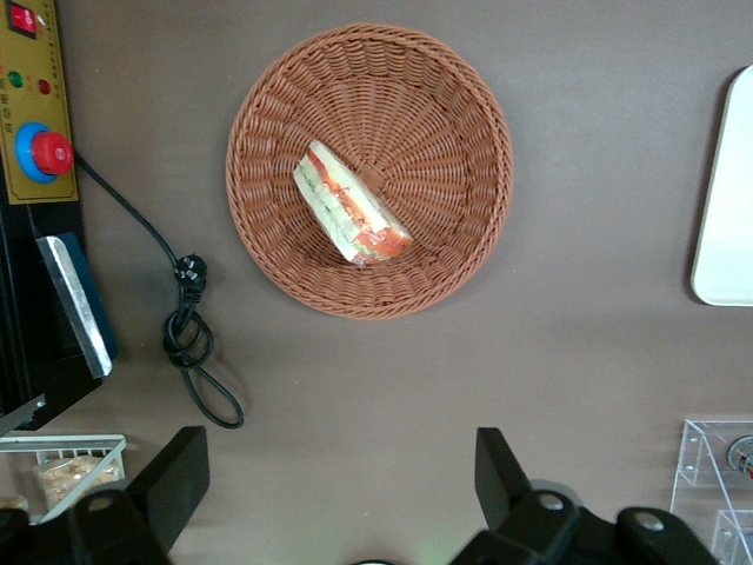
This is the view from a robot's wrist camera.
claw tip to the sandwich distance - 29.7 centimetres
